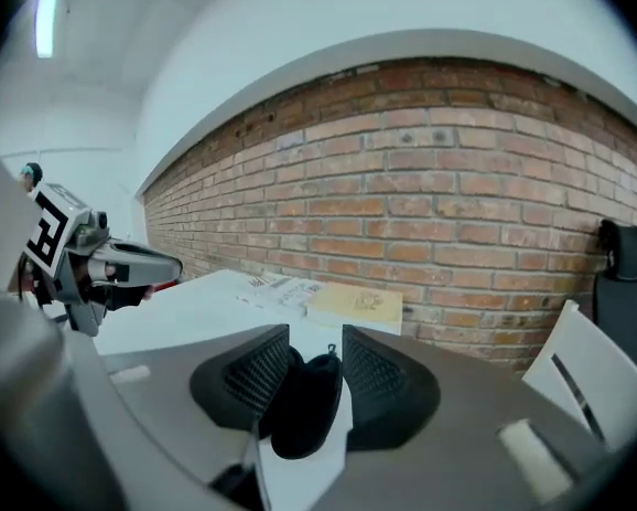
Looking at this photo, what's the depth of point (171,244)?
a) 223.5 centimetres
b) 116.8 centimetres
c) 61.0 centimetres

b

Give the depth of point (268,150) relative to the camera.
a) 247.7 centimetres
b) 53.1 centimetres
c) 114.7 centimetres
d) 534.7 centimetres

b

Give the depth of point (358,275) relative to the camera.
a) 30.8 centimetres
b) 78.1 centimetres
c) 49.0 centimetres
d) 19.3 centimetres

c

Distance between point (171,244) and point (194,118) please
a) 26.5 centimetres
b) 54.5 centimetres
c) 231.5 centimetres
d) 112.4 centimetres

d

